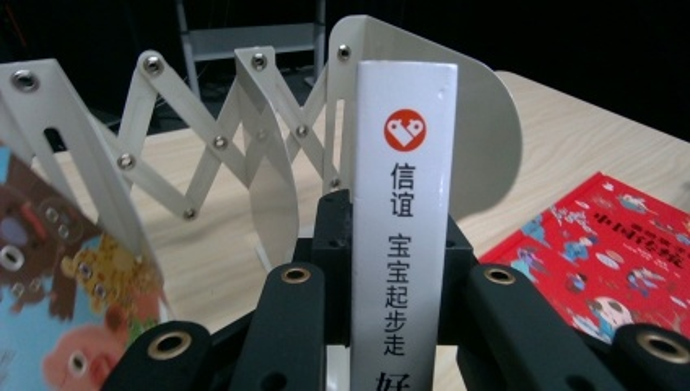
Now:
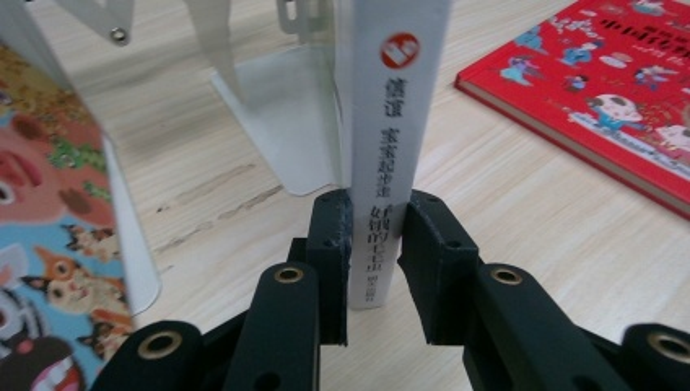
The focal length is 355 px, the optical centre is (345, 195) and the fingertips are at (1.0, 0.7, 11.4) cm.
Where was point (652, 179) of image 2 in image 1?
out of view
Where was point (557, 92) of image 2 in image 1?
[560, 291]
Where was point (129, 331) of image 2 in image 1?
out of view
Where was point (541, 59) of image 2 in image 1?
[544, 252]
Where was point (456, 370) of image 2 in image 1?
out of view
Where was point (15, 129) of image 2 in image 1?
[107, 324]
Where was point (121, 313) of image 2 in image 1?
out of view
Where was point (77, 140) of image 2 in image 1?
[143, 316]
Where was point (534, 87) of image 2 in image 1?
[540, 283]
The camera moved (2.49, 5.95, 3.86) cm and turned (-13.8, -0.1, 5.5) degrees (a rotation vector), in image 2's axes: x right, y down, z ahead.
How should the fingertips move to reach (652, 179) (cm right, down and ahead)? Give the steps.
In image 1: out of view, so can't triangulate
Estimated depth ≈ 18.5 cm
Right of the camera ≈ 16.3 cm
Down from the camera ≈ -0.8 cm
Offset = (right, down, depth) - fingertips = (16.3, -0.8, 18.5) - (1.0, 0.7, 11.4) = (15.3, -1.5, 7.1) cm
Would the fingertips close on that exact spot? no
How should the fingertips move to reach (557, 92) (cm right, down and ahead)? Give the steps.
In image 1: (560, 291)
Lens distortion: small
With the camera's turn undone = (560, 291) rotated by (13.8, 0.1, -5.5) degrees = (559, 183)
Shift in y = 183 - 92 = 91 px
Pixels from centre = 183 - 195 = -12 px
Depth = (focal length * move down - pixels from centre * move ahead) / shift = (355 * 5.95 - (-12) * 3.86) / 91 = (2112.25 - (-46.32)) / 91 = 2158.57 / 91 = 23.7 cm
Right of the camera ≈ 14.3 cm
Down from the camera ≈ -7.0 cm
Offset = (right, down, depth) - fingertips = (14.3, -7.0, 23.7) - (1.0, 0.7, 11.4) = (13.3, -7.7, 12.3) cm
Would the fingertips close on that exact spot? no
